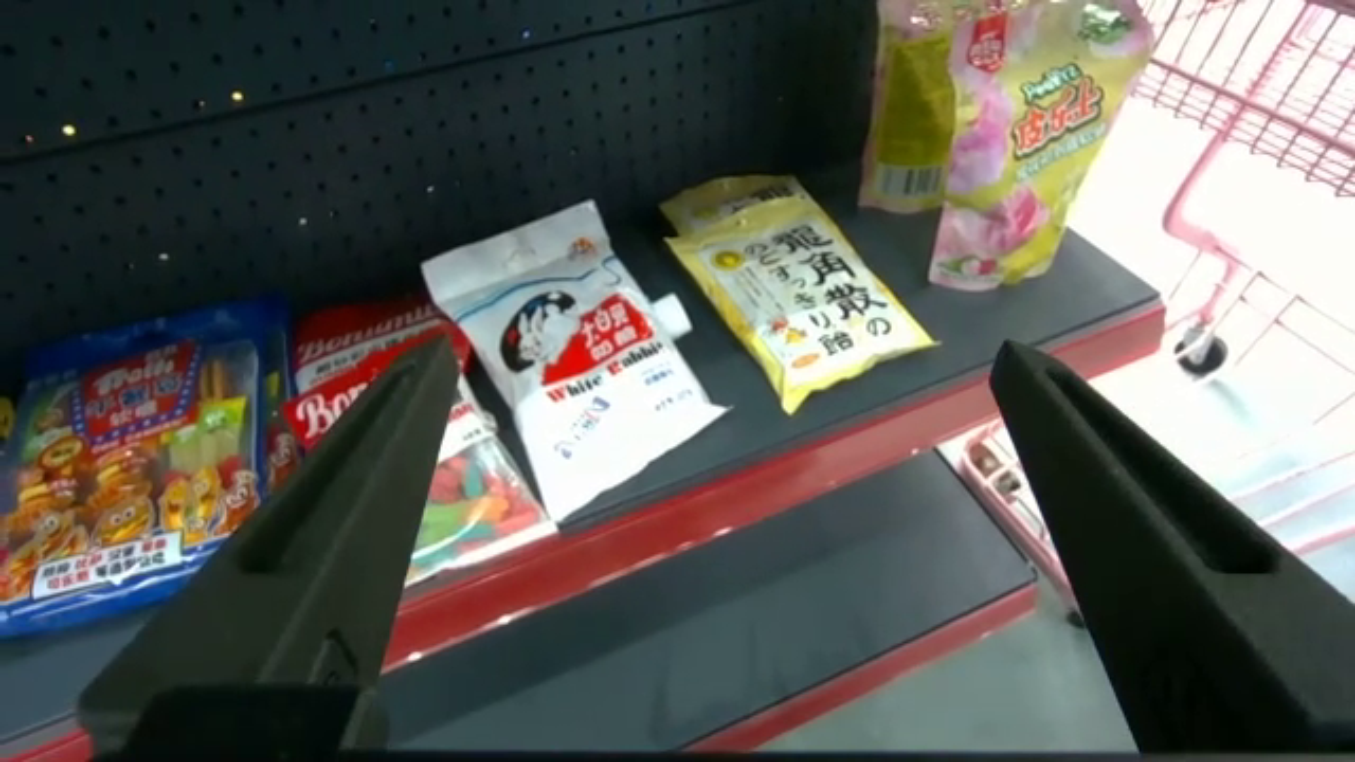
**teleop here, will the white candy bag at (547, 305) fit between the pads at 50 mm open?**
no

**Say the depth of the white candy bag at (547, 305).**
49.2 cm

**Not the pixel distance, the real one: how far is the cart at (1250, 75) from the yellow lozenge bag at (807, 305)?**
34.9 cm

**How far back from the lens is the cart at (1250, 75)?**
49.1 cm

